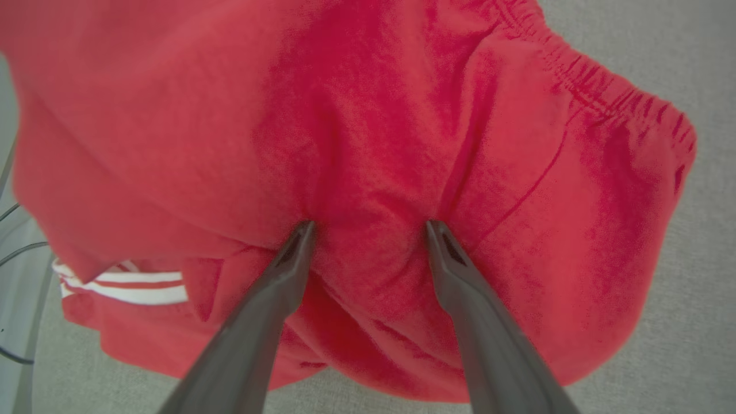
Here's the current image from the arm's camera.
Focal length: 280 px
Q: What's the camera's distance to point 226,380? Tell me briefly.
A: Measured from the camera, point 226,380 is 2.2 inches away.
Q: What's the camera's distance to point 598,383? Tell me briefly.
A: Measured from the camera, point 598,383 is 4.7 inches away.
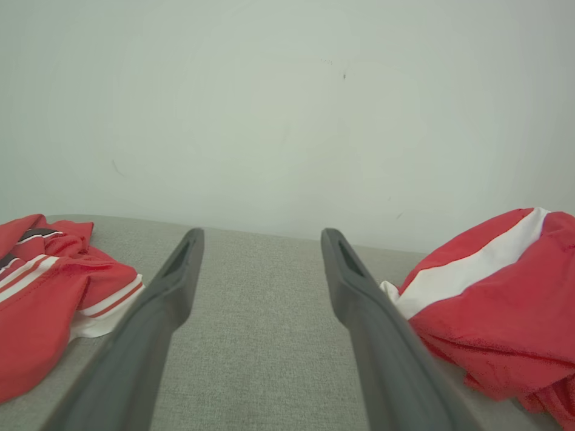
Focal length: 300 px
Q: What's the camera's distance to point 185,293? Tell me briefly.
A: Measured from the camera, point 185,293 is 3.2 inches away.
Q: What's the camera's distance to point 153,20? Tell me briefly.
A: Measured from the camera, point 153,20 is 16.9 inches away.
